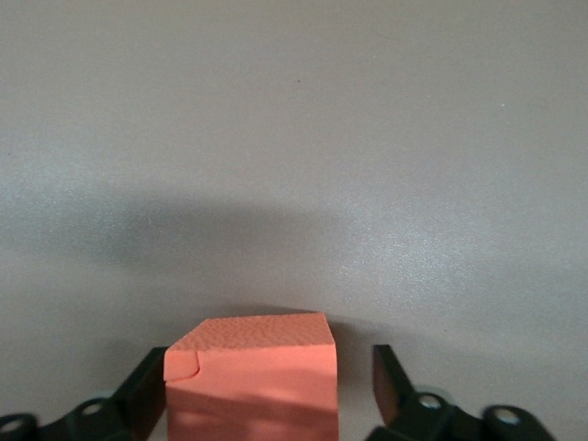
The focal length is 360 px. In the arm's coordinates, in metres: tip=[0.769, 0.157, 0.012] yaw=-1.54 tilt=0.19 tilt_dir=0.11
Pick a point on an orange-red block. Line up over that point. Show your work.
Orange-red block: at (250, 378)
Spot straight below the gripper: (272, 351)
Gap right in the picture ~ -0.004 m
Gap up in the picture ~ 0.004 m
Picture right, in the arm's axes = (cos(yaw), sin(yaw)) = (cos(-1.54), sin(-1.54)) = (0.031, -1.000)
Picture up, in the arm's axes = (-sin(yaw), cos(yaw)) = (1.000, 0.031)
Move = gap right * picture right + gap up * picture up = -0.004 * (0.031, -1.000) + 0.004 * (1.000, 0.031) = (0.004, 0.004) m
New position = tip + move = (0.769, 0.157) + (0.004, 0.004) = (0.773, 0.161) m
Distance to move = sqrt(0.004**2 + 0.004**2) = 0.006 m
Lined up before the move (within 0.02 m)? 0.006 < 0.02, so yes
